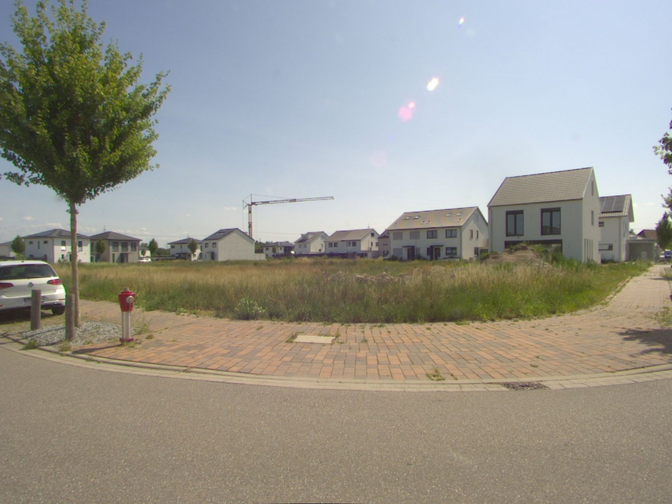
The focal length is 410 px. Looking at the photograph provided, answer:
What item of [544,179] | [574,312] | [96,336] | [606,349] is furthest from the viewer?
[544,179]

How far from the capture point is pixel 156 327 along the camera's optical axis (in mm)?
8813

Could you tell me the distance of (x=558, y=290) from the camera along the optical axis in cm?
1301

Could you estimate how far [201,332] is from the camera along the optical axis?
827 cm

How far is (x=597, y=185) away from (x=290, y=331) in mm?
45818

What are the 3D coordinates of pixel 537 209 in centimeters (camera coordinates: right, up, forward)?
(1872, 381, 3961)

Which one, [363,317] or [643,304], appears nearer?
[363,317]

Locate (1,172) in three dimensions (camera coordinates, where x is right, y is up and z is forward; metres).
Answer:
(-6.47, 1.48, 7.67)

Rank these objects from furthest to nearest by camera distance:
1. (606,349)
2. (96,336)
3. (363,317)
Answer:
1. (363,317)
2. (96,336)
3. (606,349)

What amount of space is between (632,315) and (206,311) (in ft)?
35.7

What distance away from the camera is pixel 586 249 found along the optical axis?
38.9 m

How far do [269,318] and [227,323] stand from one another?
973 mm

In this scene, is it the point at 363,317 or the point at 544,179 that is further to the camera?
the point at 544,179

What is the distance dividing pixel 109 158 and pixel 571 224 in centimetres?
3919

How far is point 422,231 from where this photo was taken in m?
73.8

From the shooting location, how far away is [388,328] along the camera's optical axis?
8.56 metres

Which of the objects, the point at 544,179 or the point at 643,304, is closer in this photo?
the point at 643,304

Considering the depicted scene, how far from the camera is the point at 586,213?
38767 millimetres

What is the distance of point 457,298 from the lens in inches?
409

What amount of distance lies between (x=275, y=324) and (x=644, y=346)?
6762 millimetres

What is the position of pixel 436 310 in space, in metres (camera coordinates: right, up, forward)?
(2.21, -1.26, 9.25)

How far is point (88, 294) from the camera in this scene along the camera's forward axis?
14439 millimetres

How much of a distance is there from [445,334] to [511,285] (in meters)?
5.81
